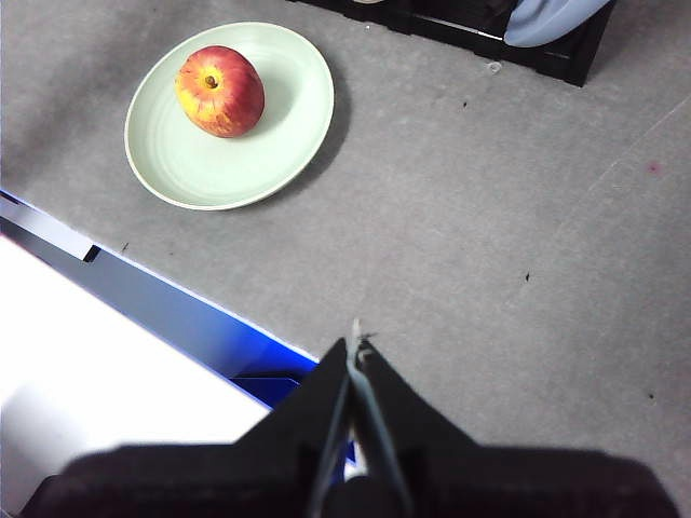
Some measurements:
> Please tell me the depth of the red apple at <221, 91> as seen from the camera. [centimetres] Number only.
40.2
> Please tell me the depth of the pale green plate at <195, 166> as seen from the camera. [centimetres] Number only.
45.5
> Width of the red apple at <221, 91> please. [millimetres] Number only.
69
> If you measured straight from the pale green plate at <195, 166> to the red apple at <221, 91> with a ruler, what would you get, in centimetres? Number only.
8.4
